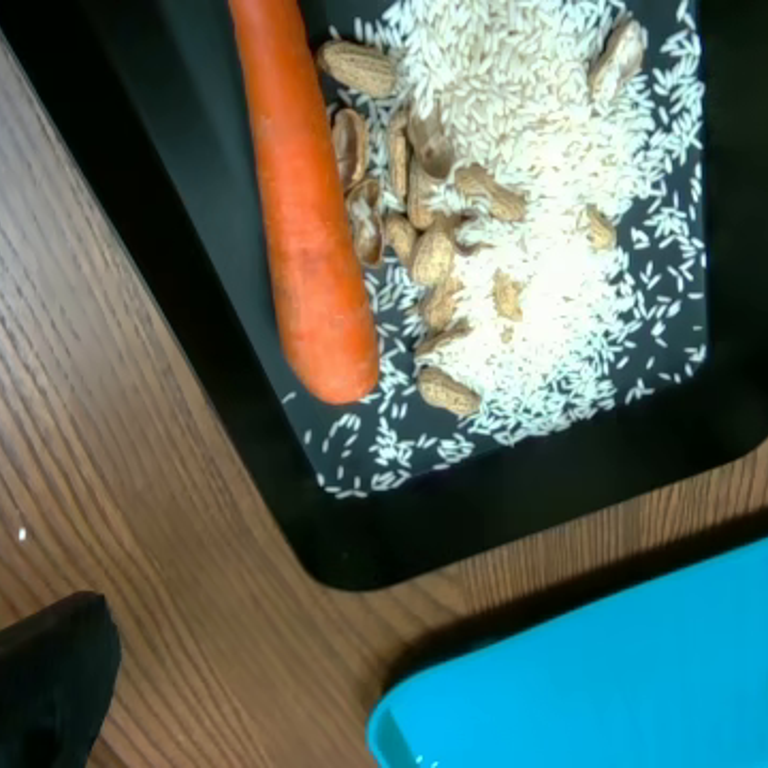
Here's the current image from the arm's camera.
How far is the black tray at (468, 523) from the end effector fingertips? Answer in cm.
Around 17.2 cm.
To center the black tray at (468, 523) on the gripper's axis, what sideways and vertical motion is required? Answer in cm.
0.8 cm to the right, 9.2 cm down.
